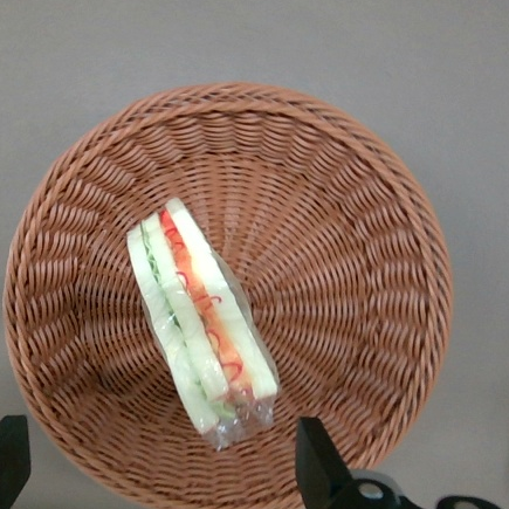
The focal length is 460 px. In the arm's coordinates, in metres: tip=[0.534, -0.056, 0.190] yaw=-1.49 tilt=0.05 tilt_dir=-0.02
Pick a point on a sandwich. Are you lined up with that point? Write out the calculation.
Sandwich: at (198, 328)
Where the gripper would land: (175, 361)
Gap right in the image ≈ 0.012 m
Gap up in the image ≈ 0.016 m
Image right, in the arm's axes = (cos(yaw), sin(yaw)) = (cos(-1.49), sin(-1.49)) = (0.081, -0.997)
Image up, in the arm's axes = (-sin(yaw), cos(yaw)) = (0.997, 0.081)
Move = gap right × image right + gap up × image up = 0.012 × (0.081, -0.997) + 0.016 × (0.997, 0.081) = (0.017, -0.011) m
Target = tip + move = (0.534, -0.056) + (0.017, -0.011) = (0.551, -0.067) m
Length of the move = √(0.017² + (-0.011)²) = 0.02025 m
Lined up (within 0.02 m)? 0.02025 ≥ 0.02, so no
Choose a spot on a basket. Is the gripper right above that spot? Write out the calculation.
Basket: at (325, 284)
Where the gripper would land: (175, 361)
Gap right in the image ≈ 0.106 m
Gap up in the image ≈ 0.026 m
Image right, in the arm's axes = (cos(yaw), sin(yaw)) = (cos(-1.49), sin(-1.49)) = (0.081, -0.997)
Image up, in the arm's axes = (-sin(yaw), cos(yaw)) = (0.997, 0.081)
Move = gap right × image right + gap up × image up = 0.106 × (0.081, -0.997) + 0.026 × (0.997, 0.081) = (0.035, -0.104) m
Target = tip + move = (0.534, -0.056) + (0.035, -0.104) = (0.569, -0.160) m
Length of the move = √(0.035² + (-0.104)²) = 0.110 m
Lined up (within 0.02 m)? 0.110 ≥ 0.02, so no
